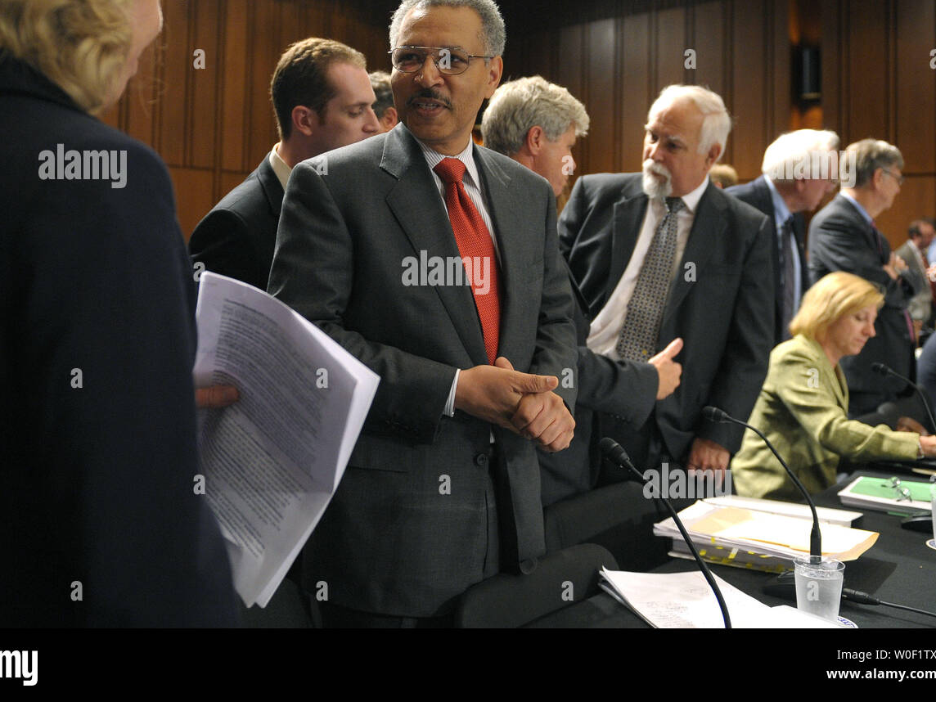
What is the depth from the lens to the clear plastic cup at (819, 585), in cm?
140.6
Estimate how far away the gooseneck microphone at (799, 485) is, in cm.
146.6
